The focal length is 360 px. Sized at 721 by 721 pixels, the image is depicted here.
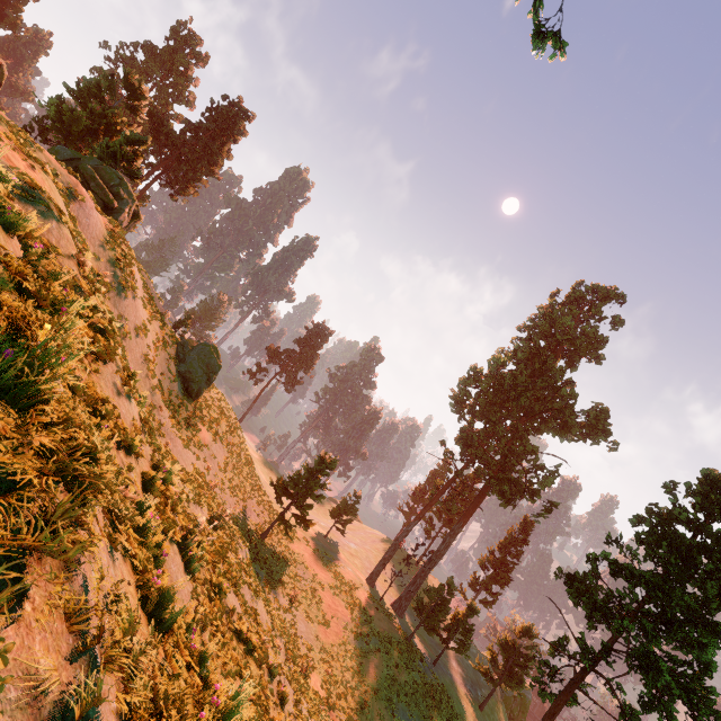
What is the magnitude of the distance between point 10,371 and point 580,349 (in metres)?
45.3

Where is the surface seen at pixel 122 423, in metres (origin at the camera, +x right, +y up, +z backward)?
(-4.60, -1.21, -6.95)

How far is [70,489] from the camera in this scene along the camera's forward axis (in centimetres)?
215

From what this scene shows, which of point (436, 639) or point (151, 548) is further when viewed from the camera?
point (436, 639)

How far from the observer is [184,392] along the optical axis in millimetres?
24781

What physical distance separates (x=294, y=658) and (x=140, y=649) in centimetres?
1473

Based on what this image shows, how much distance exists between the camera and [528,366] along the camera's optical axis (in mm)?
37312

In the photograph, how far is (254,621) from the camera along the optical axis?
12.5 meters

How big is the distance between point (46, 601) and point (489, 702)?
49.9 meters

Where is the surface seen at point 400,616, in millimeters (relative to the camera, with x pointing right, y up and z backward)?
(3890, -24927, -35062)

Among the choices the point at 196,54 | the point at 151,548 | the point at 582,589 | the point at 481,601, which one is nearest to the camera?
the point at 151,548

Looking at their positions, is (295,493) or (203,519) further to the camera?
(295,493)

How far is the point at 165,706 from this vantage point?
302cm

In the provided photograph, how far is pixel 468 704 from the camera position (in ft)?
103

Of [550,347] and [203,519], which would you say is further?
[550,347]

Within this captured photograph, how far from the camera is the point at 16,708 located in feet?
4.21

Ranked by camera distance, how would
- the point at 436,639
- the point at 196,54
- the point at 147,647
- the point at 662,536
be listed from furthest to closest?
the point at 196,54
the point at 436,639
the point at 662,536
the point at 147,647

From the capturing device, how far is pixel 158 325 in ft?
71.8

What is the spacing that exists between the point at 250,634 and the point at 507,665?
35955mm

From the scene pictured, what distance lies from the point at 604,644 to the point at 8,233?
27360 millimetres

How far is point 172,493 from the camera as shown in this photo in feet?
29.8

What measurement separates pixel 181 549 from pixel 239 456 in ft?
81.1

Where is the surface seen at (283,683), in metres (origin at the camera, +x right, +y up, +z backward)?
(-2.28, -9.53, -10.65)
